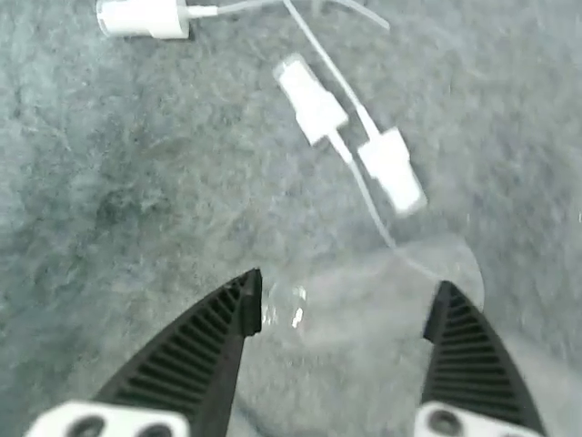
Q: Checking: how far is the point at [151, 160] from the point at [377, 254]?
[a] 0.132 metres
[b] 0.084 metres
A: a
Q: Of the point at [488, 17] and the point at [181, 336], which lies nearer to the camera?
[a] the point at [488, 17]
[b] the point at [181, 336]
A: b
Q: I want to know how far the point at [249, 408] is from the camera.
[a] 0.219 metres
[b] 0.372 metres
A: a
